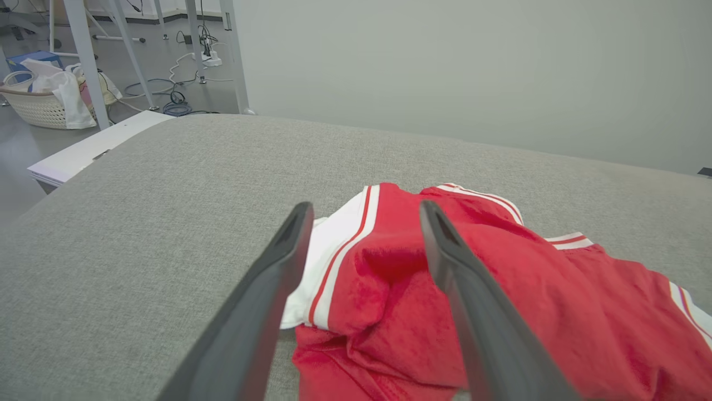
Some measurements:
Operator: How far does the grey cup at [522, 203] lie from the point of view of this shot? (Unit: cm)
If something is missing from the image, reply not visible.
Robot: not visible
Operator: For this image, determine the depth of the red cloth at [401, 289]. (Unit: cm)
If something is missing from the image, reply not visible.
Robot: roughly 17.1 centimetres
